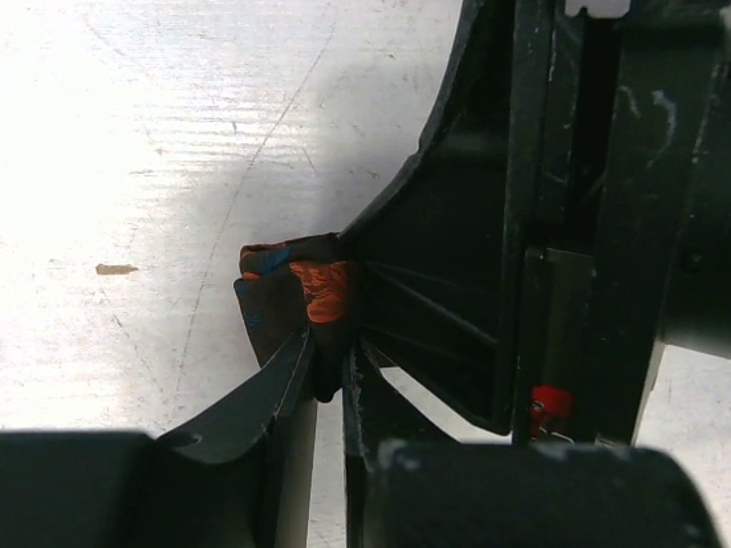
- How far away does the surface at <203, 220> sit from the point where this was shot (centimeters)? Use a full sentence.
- From where the picture was taken, the surface at <203, 220> is about 16.9 centimeters away.
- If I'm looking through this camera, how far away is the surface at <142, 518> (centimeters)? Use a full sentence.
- Looking through the camera, the surface at <142, 518> is about 3.0 centimeters away.
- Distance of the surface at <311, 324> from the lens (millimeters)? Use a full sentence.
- From where the picture was taken, the surface at <311, 324> is about 131 millimeters away.
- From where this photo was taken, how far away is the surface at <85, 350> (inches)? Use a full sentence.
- The camera is separated from the surface at <85, 350> by 6.5 inches.
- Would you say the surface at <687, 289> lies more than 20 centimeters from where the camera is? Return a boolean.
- False
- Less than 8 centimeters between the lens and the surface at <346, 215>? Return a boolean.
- False
